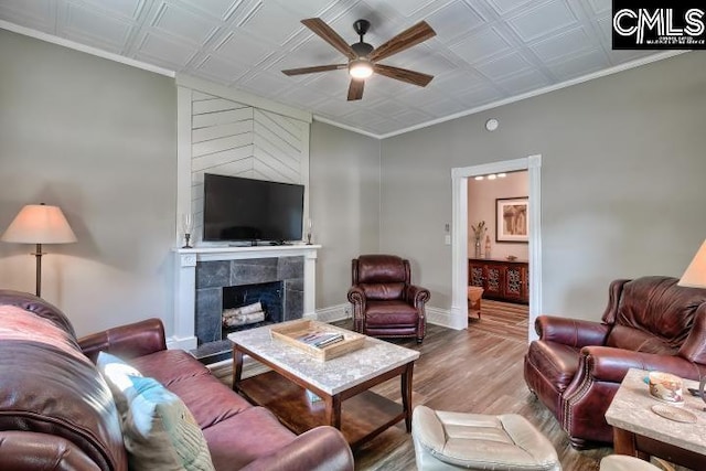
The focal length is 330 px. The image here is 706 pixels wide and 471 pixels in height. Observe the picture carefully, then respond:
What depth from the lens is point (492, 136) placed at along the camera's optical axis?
13.8 ft

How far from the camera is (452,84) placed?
3641 millimetres

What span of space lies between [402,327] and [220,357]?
197 cm

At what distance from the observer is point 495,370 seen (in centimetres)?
321

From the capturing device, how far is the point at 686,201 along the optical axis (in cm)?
294

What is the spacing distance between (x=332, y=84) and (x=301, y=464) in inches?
138

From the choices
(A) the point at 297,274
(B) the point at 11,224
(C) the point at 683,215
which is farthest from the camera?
(A) the point at 297,274

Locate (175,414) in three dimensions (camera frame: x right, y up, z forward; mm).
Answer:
(-508, -513, 958)

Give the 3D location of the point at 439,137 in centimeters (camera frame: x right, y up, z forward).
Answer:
(124, 140, 477)

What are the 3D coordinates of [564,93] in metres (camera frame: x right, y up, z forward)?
(2.30, 1.55, 3.63)

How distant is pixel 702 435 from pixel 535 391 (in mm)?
1356

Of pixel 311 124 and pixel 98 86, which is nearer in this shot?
pixel 98 86

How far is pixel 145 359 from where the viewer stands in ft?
7.02

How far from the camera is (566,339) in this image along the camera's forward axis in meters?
2.53

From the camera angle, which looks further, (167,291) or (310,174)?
(310,174)

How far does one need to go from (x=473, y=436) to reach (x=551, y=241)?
9.75 ft

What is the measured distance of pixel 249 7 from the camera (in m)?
2.44

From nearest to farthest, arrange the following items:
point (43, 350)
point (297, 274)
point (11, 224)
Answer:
point (43, 350), point (11, 224), point (297, 274)

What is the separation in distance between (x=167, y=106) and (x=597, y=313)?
4.90 m

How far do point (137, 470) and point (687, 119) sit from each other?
14.3ft

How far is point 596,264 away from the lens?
342cm

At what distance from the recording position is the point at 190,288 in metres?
3.41

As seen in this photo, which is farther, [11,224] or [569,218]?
[569,218]
